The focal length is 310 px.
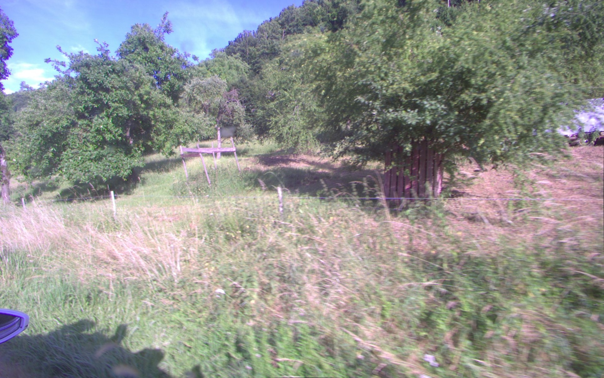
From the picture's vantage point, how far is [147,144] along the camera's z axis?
17784 millimetres

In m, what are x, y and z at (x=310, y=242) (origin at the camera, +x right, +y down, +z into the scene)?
(0.13, 0.70, 4.74)

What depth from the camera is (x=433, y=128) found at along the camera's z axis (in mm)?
8095

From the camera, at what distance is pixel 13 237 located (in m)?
6.70

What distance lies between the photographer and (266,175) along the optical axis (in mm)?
13925

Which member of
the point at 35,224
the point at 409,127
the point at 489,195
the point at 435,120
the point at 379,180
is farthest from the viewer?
the point at 379,180

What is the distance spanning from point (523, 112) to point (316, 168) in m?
10.6

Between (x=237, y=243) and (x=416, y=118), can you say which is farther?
(x=416, y=118)

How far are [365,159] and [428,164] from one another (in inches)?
107

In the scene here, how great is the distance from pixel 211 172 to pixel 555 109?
11825 millimetres

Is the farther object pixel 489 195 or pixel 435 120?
pixel 489 195

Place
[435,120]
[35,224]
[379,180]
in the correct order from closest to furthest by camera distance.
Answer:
[435,120] → [35,224] → [379,180]

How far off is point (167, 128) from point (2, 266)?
11999mm

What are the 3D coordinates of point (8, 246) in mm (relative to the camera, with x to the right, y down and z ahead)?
(-6045, 1014, 6365)

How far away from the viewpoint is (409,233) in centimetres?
677

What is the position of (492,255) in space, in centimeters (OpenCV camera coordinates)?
(320, 98, 519)

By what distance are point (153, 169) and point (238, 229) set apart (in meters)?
17.6

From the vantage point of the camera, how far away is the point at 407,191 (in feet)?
28.1

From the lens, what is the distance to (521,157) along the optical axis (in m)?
6.26

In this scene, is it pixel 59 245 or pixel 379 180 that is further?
pixel 379 180

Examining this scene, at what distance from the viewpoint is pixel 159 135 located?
54.9 ft

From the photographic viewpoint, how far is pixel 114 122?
13.5 meters

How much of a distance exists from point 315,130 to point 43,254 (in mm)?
6563
